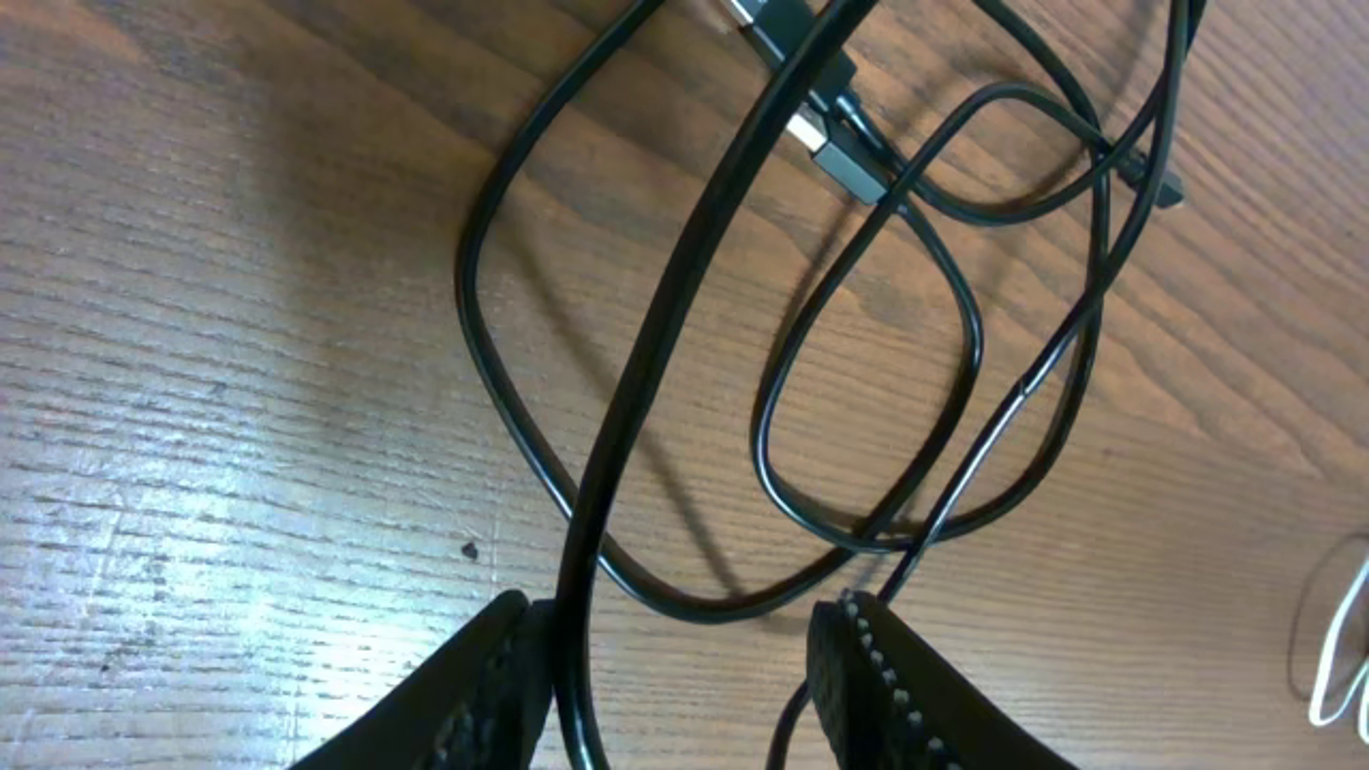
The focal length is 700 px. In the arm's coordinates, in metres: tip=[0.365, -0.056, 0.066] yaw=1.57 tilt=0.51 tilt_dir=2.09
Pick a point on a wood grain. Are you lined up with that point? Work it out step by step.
Wood grain: at (264, 467)
Where the gripper would land: (545, 470)
Gap right in the picture ≈ -0.056 m
Gap up in the picture ≈ 0.007 m
Picture right, in the arm's axes = (cos(yaw), sin(yaw)) = (cos(1.57), sin(1.57)) = (0.001, 1.000)
Picture up, in the arm's axes = (-sin(yaw), cos(yaw)) = (-1.000, 0.001)
Move = gap right * picture right + gap up * picture up = -0.056 * (0.001, 1.000) + 0.007 * (-1.000, 0.001) = (-0.007, -0.056) m
New position = tip + move = (0.365, -0.056) + (-0.007, -0.056) = (0.358, -0.112) m
Length of the move = sqrt((-0.007)^2 + (-0.056)^2) = 0.056 m
Lined up (within 0.02 m)? 0.056 >= 0.02, so no
